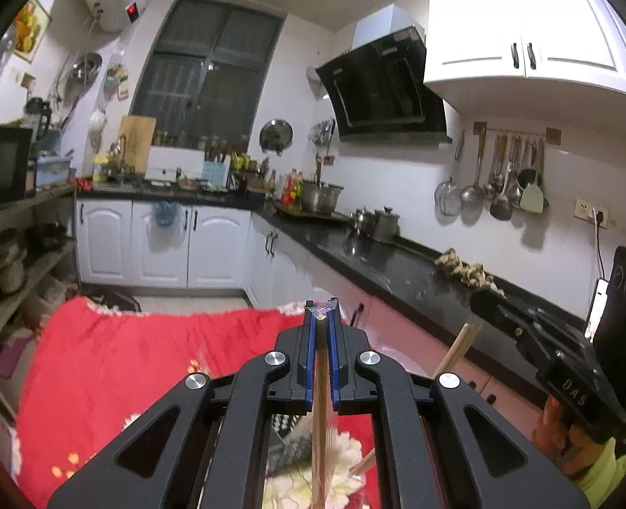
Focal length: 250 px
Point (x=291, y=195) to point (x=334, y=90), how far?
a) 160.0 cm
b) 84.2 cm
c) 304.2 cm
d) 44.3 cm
b
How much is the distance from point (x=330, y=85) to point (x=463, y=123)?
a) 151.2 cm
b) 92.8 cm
b
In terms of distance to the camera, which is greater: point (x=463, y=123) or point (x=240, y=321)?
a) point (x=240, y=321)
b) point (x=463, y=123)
b
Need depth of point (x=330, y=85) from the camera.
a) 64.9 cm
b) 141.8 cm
b
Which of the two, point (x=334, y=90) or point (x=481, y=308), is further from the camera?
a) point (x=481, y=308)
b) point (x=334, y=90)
b
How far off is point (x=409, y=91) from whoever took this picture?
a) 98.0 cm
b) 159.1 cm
a
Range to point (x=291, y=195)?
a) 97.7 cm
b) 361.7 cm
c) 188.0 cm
c
